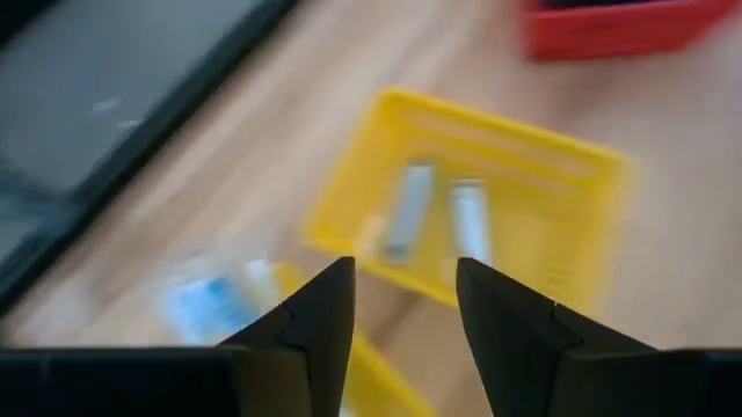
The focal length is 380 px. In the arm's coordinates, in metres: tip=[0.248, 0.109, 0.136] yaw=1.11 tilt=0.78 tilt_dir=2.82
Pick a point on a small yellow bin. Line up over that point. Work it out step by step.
Small yellow bin: at (552, 177)
Spot straight below the gripper: (422, 333)
Error right in the image ≈ 0.088 m
Error up in the image ≈ 0.091 m
Image right, in the arm's axes = (cos(yaw), sin(yaw)) = (cos(1.11), sin(1.11)) = (0.445, 0.896)
Image up, in the arm's axes = (-sin(yaw), cos(yaw)) = (-0.896, 0.445)
Move = error right × image right + error up × image up = 0.088 × (0.445, 0.896) + 0.091 × (-0.896, 0.445) = (-0.042, 0.119) m
New position = tip + move = (0.248, 0.109) + (-0.042, 0.119) = (0.206, 0.228) m
Distance to move = √((-0.042)² + 0.119²) = 0.126 m
Lined up before moving (within 0.02 m)? 0.126 ≥ 0.02, so no
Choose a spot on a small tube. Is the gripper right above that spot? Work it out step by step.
Small tube: at (470, 210)
Spot straight below the gripper: (422, 333)
Error right in the image ≈ 0.036 m
Error up in the image ≈ 0.077 m
Image right, in the arm's axes = (cos(yaw), sin(yaw)) = (cos(1.11), sin(1.11)) = (0.445, 0.896)
Image up, in the arm's axes = (-sin(yaw), cos(yaw)) = (-0.896, 0.445)
Move = error right × image right + error up × image up = 0.036 × (0.445, 0.896) + 0.077 × (-0.896, 0.445) = (-0.053, 0.067) m
New position = tip + move = (0.248, 0.109) + (-0.053, 0.067) = (0.195, 0.176) m
Distance to move = √((-0.053)² + 0.067²) = 0.085 m
Lined up (within 0.02 m)? 0.085 ≥ 0.02, so no
